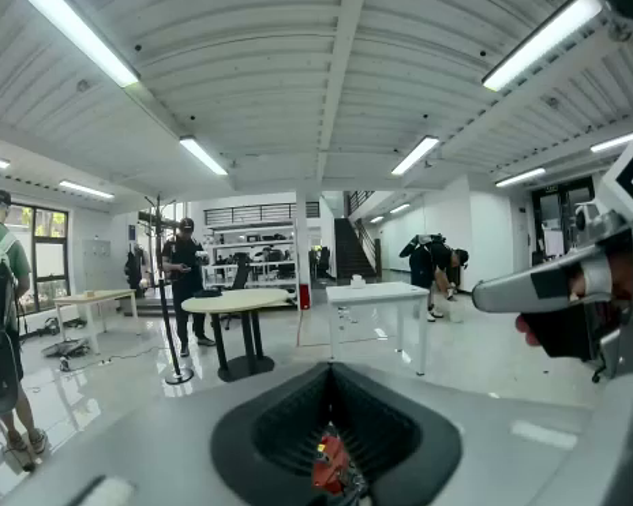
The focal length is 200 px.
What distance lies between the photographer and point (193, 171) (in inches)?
135.31

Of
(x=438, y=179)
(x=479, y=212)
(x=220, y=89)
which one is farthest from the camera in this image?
(x=438, y=179)

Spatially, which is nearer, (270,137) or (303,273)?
(270,137)

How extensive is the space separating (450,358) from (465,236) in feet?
11.120

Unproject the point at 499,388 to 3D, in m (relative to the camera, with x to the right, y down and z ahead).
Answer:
(1.345, 0.980, 1.012)

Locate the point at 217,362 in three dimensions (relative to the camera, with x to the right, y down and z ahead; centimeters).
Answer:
(-105.1, 112.5, 190.3)

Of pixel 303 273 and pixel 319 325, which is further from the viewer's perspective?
pixel 303 273

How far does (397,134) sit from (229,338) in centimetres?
370.7

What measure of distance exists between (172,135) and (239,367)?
2.649 meters

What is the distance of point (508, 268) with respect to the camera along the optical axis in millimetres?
3744

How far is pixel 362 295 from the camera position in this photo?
57.73 inches

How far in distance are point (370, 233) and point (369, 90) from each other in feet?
12.952

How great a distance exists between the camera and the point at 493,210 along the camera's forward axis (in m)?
3.719

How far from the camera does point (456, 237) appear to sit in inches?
168.35

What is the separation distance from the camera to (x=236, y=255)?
398.1 centimetres

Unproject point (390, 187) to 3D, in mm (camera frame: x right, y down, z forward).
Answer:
(1723, -1559, 4598)

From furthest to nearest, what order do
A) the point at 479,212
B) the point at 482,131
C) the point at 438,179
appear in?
the point at 438,179, the point at 479,212, the point at 482,131

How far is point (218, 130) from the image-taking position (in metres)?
2.419

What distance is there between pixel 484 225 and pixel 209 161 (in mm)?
5253

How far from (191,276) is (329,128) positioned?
7.880 feet

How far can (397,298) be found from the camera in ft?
4.655

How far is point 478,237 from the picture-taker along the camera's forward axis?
371.4 centimetres
